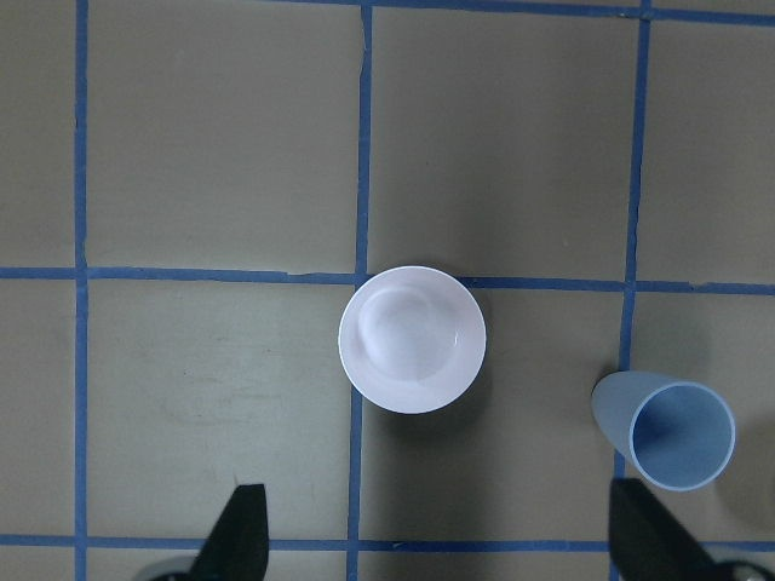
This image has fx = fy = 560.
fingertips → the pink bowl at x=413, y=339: 0.335 m.
